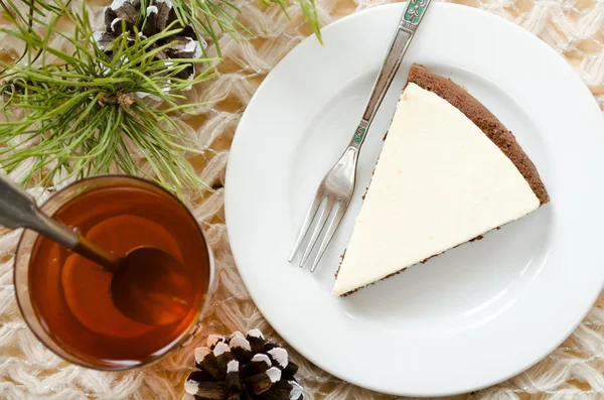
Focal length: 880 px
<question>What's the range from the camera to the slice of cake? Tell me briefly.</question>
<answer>Somewhere near 0.438 m.</answer>
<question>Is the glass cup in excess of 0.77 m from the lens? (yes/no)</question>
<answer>no</answer>
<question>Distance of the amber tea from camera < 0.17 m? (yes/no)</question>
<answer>no</answer>
